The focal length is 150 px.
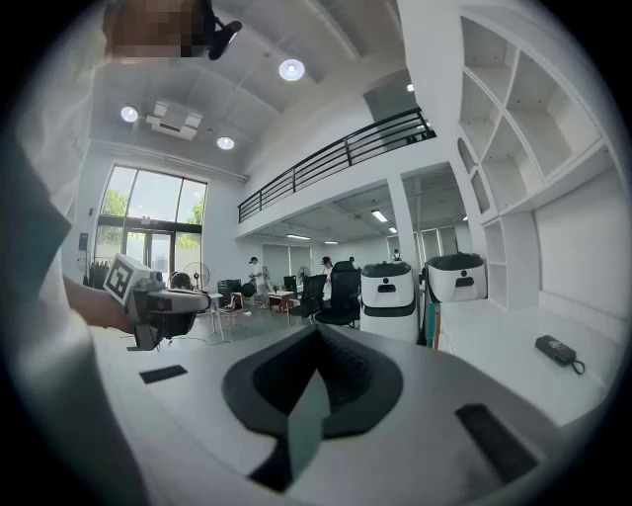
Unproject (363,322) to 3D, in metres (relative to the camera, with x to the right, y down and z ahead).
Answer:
(0.486, 0.750, 1.408)

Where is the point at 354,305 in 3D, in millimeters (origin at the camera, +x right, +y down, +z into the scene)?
(532, 799, 2018)

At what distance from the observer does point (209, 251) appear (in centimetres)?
431.5

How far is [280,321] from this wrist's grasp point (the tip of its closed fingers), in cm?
336.2

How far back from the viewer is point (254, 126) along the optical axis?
3.812 m

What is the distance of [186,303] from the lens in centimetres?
18.9

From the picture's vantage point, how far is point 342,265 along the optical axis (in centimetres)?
230.1

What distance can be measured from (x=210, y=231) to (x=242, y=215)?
1.315 metres

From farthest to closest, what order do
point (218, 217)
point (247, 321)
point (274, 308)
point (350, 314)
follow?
1. point (218, 217)
2. point (274, 308)
3. point (247, 321)
4. point (350, 314)

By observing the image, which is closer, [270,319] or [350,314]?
[350,314]

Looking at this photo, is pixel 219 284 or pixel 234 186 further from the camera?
pixel 234 186

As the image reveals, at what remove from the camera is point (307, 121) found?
3384 millimetres

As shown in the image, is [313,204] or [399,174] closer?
[399,174]

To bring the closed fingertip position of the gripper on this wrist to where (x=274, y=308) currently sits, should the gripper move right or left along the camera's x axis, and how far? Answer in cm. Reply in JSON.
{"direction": "left", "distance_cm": 115.3}

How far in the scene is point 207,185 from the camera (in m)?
4.355

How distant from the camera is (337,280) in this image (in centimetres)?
225.8

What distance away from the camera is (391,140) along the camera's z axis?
224.3 cm

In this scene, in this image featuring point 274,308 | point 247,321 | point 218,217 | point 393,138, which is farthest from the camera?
point 218,217

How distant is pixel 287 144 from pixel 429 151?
3.702 m

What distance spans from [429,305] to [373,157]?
7.840 ft

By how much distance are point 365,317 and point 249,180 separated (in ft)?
19.307

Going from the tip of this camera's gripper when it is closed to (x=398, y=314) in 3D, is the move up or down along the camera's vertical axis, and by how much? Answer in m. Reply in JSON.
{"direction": "down", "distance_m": 0.553}

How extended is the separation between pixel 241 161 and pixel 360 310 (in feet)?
22.306

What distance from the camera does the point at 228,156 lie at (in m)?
4.762

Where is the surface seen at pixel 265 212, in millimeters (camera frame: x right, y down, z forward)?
(-1487, -1070, 4077)

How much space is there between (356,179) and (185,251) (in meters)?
5.259

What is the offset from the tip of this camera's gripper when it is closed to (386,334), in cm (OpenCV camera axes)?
(68.4, 76.7, 114.5)
